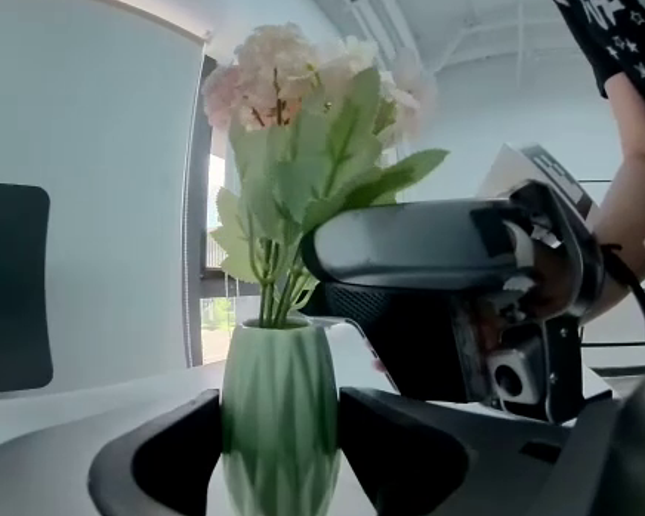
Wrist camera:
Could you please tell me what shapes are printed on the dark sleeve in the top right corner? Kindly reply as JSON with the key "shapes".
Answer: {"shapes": "stars"}
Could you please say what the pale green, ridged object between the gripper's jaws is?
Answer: A vase
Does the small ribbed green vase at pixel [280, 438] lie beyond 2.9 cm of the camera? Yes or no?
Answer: Yes
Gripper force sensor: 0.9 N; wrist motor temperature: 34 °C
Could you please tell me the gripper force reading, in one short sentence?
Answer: The gripper force reading is 0.9 N.
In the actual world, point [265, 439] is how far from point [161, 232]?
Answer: ~49.0 cm
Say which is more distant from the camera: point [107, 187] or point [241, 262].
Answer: That's point [107, 187].
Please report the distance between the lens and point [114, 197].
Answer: Looks like 31.7 cm.
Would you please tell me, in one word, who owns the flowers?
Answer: Unknown
